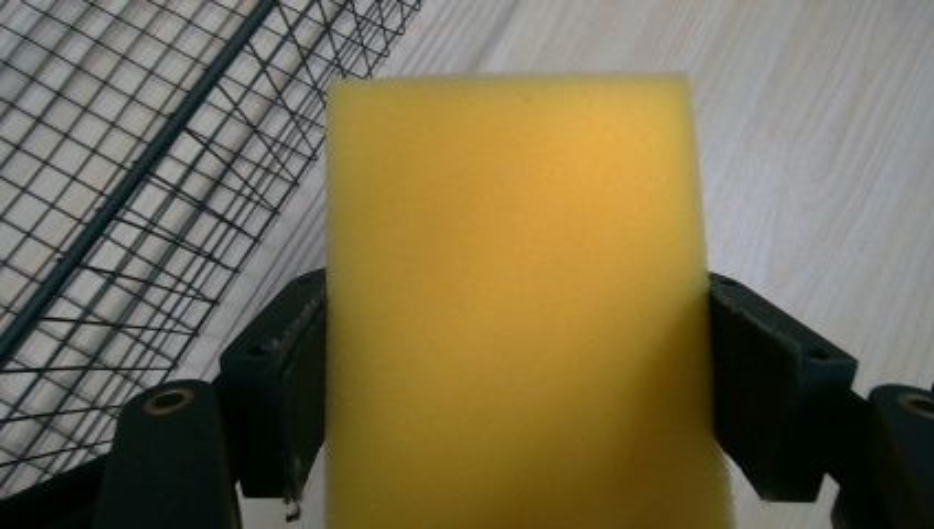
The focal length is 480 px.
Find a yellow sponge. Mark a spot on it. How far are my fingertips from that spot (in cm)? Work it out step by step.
Where the fingertips would meet: at (507, 296), depth: about 11.4 cm
Yellow sponge: at (520, 366), depth: about 7.8 cm
Ahead = object depth - fingertip depth = 7.8 - 11.4 = -3.6 cm
Right of the fingertips: about -0.1 cm
Down from the fingertips: about 0.9 cm
Total distance = sqrt(ahead^2 + right^2 + down^2) = sqrt((-3.6)^2 + (-0.1)^2 + 0.9^2) = 3.7 cm
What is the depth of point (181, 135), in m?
0.190
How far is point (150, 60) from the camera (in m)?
0.195
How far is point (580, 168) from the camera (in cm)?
8.0
